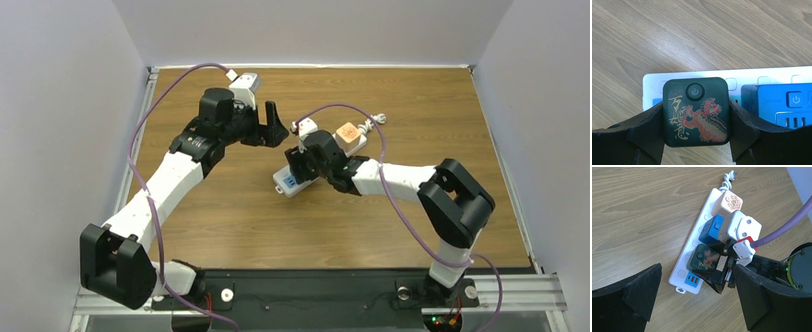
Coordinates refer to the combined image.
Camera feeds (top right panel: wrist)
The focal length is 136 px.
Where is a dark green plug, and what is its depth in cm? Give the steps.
Location: (697, 111)
Endpoints: (694, 78), (698, 145)
Apparent span = √((698 − 694)² + (145 − 78)²) = 67 px
Actual span ≈ 5.1 cm
Depth = focal length × actual span ÷ apparent span = 136 × 5.1 ÷ 67 = 10.4 cm
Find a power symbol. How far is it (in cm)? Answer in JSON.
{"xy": [694, 91], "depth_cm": 10.5}
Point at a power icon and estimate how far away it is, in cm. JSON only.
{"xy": [796, 99], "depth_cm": 11.7}
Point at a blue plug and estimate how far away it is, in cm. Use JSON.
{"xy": [777, 106], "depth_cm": 11.6}
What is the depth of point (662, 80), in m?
0.177
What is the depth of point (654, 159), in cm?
9.9
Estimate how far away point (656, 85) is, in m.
0.176
